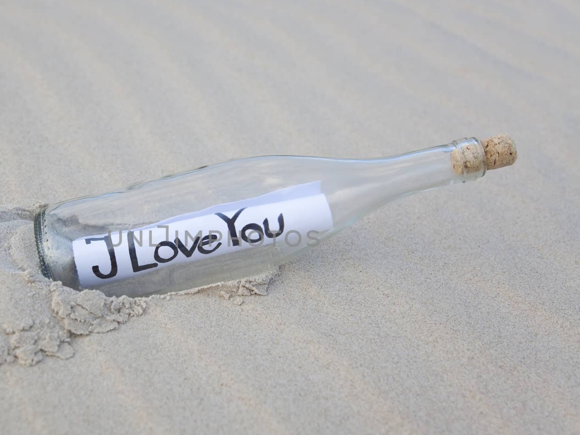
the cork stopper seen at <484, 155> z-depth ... 605 mm
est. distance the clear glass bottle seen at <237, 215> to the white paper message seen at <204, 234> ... 24 mm
